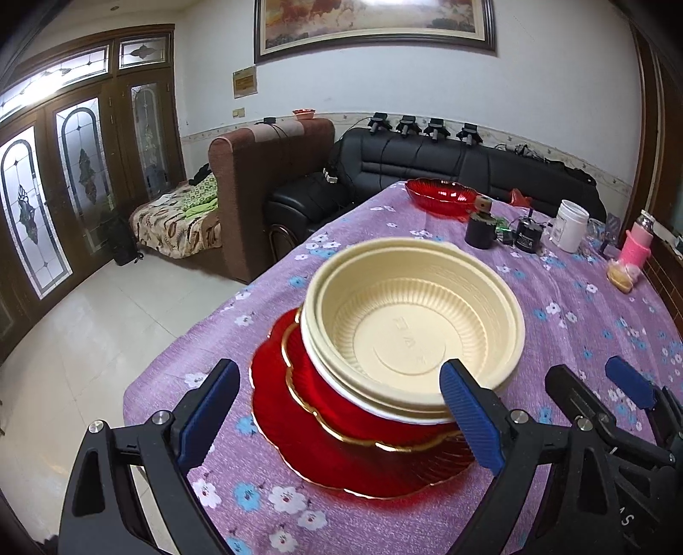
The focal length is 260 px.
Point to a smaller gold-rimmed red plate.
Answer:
(338, 401)

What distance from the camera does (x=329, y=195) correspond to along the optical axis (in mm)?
1463

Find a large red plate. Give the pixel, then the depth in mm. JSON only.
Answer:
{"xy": [342, 461], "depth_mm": 145}

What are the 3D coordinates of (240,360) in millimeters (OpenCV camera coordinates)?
(-100, 73, 243)

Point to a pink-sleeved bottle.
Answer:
[636,245]

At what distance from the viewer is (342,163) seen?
158.9cm

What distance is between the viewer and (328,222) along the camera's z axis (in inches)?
53.45

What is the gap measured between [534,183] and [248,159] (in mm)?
1594

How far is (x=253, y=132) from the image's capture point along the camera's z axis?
1119 mm

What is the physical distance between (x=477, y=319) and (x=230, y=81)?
280.7 centimetres

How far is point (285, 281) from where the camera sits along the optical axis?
13.50 inches

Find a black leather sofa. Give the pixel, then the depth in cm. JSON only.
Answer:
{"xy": [426, 158], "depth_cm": 135.1}

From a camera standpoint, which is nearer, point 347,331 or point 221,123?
point 347,331

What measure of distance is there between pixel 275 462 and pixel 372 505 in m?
0.08

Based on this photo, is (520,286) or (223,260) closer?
(520,286)

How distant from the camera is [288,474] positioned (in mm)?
155

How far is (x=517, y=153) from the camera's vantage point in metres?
1.21

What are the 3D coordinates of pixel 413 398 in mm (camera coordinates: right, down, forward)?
(34, 52, 112)

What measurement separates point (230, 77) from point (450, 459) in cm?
288.8

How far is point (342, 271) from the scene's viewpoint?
194 mm

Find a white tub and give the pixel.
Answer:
(570, 223)

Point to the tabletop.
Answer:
(576,308)

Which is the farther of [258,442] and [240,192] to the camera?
[240,192]
